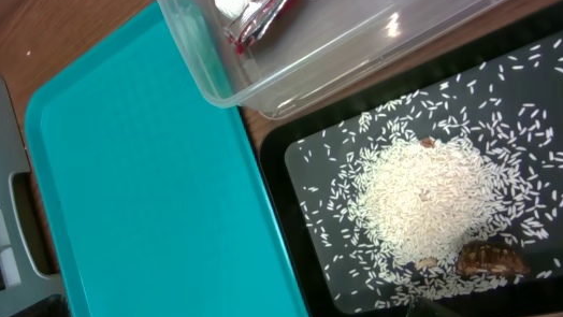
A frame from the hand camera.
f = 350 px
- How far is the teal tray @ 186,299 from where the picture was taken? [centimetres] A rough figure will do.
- Roughly 39 cm.
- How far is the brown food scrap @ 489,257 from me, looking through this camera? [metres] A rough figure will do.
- It's about 0.26 m away.
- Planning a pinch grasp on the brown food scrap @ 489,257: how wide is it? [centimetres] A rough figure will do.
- roughly 2 cm
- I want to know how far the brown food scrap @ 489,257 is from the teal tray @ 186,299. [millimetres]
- 285 mm or so.
